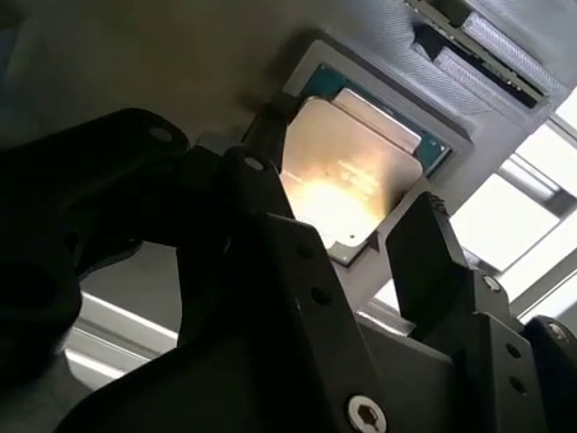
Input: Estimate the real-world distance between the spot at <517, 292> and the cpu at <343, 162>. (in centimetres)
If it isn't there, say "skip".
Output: 10.5
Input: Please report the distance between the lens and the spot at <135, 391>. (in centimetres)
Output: 6.4
